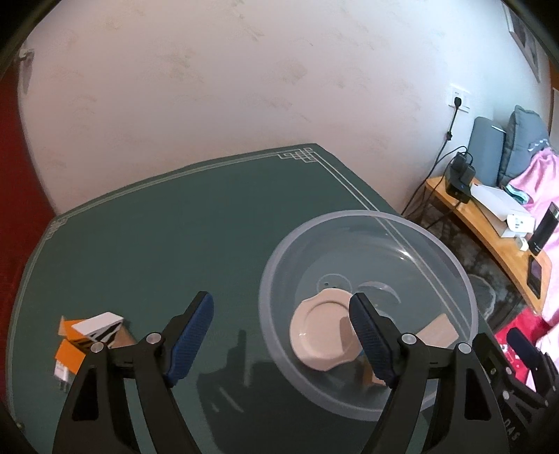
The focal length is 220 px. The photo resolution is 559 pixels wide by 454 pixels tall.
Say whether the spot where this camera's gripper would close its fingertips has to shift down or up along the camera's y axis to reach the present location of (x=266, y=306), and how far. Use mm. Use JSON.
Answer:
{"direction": "down", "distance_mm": 22}

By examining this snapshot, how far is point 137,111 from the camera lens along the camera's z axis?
1.099ft

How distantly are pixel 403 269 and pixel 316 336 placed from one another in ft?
0.476

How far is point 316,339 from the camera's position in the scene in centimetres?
15.2

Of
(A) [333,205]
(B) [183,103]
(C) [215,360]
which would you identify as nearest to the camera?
(C) [215,360]

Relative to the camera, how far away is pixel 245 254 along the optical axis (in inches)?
9.95

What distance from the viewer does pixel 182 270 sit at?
0.237 metres

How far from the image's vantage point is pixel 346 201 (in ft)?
1.061

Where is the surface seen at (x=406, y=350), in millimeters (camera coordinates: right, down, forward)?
(47, 42, 61)

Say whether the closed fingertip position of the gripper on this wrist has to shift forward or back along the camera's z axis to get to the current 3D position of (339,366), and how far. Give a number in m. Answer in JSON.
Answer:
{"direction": "forward", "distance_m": 0.023}

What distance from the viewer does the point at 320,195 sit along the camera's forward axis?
1.102ft

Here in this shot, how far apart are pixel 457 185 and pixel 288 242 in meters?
0.648

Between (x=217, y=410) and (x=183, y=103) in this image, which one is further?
(x=183, y=103)

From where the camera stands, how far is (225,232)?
282mm

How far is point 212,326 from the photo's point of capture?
189 millimetres

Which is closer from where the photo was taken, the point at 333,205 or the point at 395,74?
the point at 333,205

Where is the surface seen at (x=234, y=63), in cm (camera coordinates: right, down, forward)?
(-9.4, -36.0, 33.3)

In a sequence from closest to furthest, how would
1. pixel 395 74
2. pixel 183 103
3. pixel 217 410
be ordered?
pixel 217 410, pixel 183 103, pixel 395 74

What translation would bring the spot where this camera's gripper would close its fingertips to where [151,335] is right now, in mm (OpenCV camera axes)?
(-51, 5, -62)

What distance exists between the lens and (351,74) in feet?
1.293

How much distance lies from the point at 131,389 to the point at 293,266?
0.705ft

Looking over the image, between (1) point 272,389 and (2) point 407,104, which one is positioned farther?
(2) point 407,104

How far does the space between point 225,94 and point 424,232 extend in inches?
17.54

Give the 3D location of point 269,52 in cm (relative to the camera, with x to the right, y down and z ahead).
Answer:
(-2.2, -38.9, 33.2)

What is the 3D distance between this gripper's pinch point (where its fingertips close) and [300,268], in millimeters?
94

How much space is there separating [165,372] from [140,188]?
44.8 cm

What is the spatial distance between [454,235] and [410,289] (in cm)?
55.5
